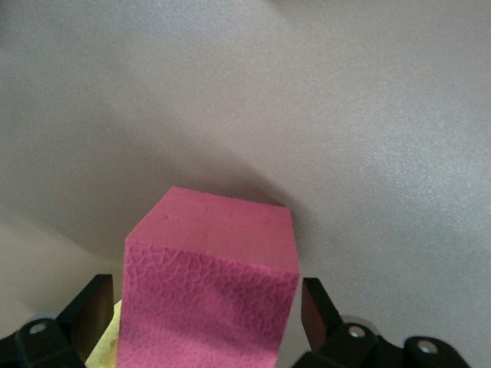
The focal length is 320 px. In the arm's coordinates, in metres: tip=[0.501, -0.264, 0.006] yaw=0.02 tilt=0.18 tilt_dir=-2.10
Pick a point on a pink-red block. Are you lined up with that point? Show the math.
Pink-red block: pixel (209, 292)
Going straight down, the gripper lands at: (211, 279)
Gap right in the image ≈ 0.009 m
Gap up in the image ≈ 0.034 m, after correcting for the viewing angle (in raw pixels, the point is below the landing spot)
Image right, in the arm's axes = (cos(yaw), sin(yaw)) = (cos(0.02), sin(0.02)) = (1.000, 0.020)
Image up, in the arm's axes = (-sin(yaw), cos(yaw)) = (-0.020, 1.000)
Move = gap right × image right + gap up × image up = 0.009 × (1.000, 0.020) + 0.034 × (-0.020, 1.000) = (0.008, 0.034) m
Goal = tip + move = (0.501, -0.264) + (0.008, 0.034) = (0.509, -0.230) m
Length of the move = √(0.008² + 0.034²) = 0.035 m
Lined up (within 0.02 m)? 0.035 ≥ 0.02, so no
